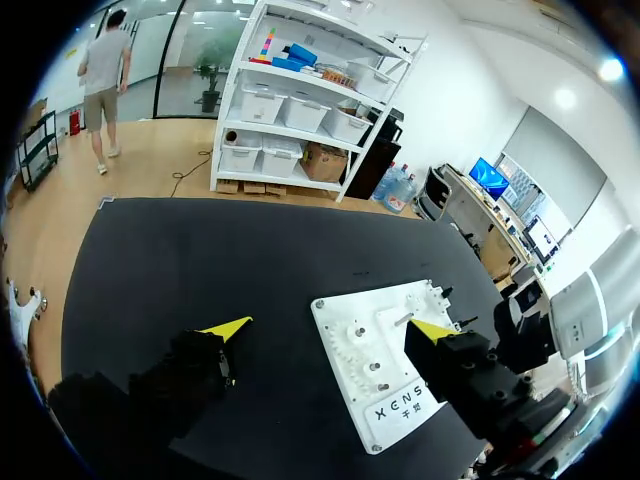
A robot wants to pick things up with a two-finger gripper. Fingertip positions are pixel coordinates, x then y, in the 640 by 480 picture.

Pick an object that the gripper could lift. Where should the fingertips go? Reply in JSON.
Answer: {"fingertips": [[439, 285], [447, 308]]}

